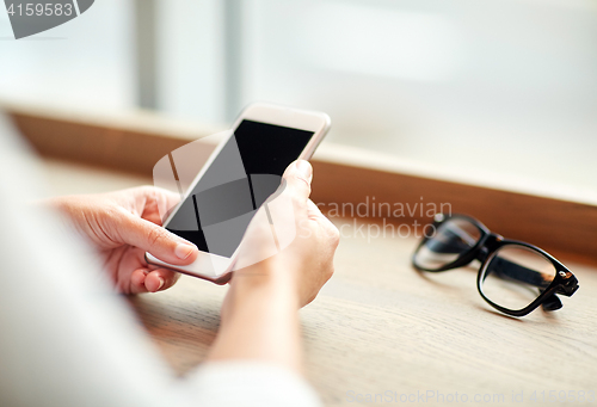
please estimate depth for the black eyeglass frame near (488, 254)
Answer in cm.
46.3 cm
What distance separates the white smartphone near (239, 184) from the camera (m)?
0.444 m
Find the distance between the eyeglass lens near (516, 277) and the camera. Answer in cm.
45.0 cm
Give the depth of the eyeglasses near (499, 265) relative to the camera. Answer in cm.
46.1 cm
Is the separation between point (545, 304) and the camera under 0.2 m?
no
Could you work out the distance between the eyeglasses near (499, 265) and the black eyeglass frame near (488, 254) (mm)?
11 mm
